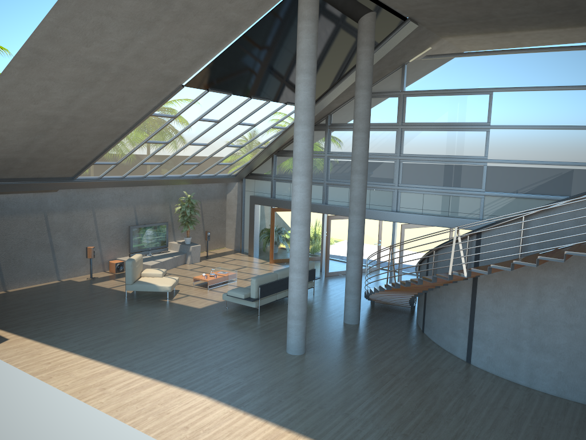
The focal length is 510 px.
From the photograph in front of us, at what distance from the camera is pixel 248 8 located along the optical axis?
360 inches

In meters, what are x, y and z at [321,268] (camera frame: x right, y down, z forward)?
(0.94, 1.61, 16.91)

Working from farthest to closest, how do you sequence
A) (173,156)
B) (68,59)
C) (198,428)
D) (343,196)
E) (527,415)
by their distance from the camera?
(343,196), (173,156), (68,59), (527,415), (198,428)

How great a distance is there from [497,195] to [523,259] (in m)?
6.27

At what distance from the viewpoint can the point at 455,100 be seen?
13.9m

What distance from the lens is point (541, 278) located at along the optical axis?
8.51m

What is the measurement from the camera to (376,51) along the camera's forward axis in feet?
41.8

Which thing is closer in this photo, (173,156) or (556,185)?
(556,185)

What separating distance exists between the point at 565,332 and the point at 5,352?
9.94 meters

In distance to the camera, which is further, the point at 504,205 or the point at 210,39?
the point at 504,205

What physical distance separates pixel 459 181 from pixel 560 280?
6.12 meters

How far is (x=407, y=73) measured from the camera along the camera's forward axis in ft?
47.9

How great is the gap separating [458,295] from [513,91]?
248 inches

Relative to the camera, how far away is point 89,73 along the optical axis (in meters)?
9.23

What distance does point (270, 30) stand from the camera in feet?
32.9

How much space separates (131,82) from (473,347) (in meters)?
8.39

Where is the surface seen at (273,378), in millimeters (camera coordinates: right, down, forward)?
(-332, 2747, 8777)

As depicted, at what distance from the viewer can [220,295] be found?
13759mm

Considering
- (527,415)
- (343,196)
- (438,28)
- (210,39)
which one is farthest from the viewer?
(343,196)

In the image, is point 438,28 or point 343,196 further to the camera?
point 343,196

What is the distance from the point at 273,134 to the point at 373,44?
18.5ft

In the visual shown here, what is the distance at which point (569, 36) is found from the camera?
13184 millimetres

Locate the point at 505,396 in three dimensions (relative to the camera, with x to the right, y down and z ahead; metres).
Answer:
(3.53, 2.93, 8.44)
